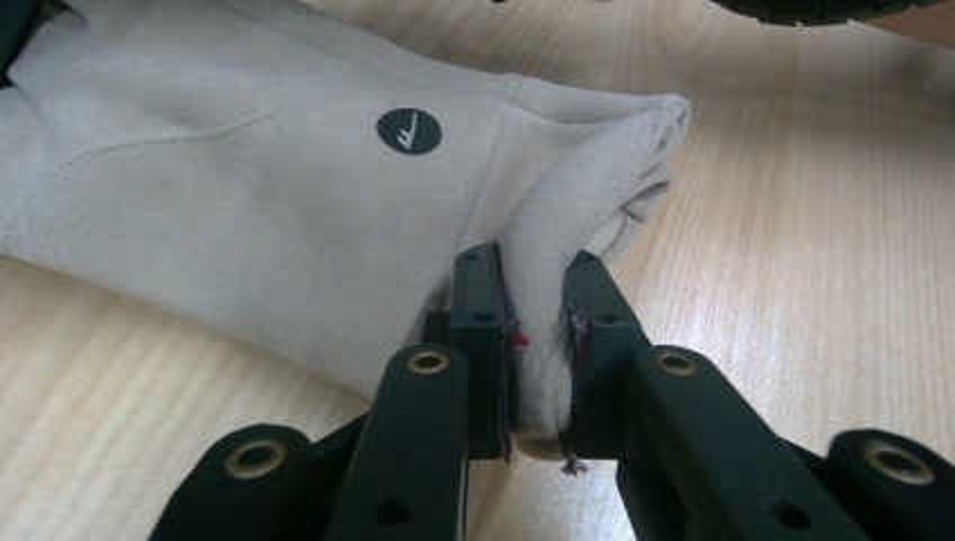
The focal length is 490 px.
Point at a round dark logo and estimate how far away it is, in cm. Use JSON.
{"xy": [408, 129], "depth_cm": 15.3}
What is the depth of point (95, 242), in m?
0.12
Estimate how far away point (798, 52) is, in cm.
19.7
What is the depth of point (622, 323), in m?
0.08
